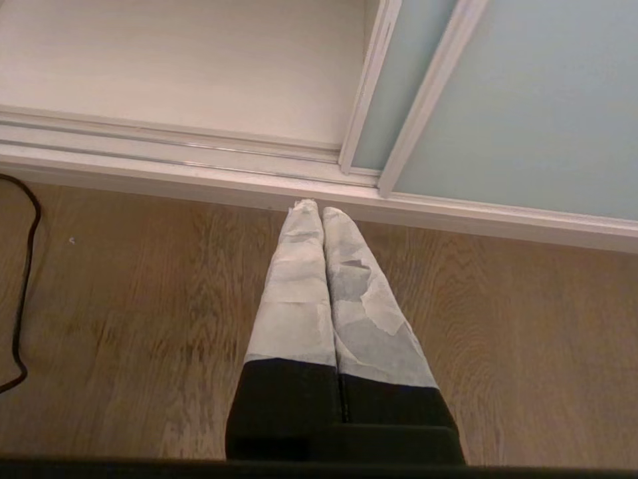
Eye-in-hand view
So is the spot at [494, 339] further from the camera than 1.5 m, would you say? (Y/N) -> N
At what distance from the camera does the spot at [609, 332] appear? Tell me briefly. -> Around 0.784 m.
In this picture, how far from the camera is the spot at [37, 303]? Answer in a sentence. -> It's roughly 0.651 m from the lens.
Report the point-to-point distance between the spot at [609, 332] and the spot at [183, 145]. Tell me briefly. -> Just about 0.813 m.
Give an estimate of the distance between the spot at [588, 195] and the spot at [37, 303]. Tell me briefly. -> Estimated: 0.914 m.
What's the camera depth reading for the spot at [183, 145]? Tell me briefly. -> Somewhere near 0.734 m.
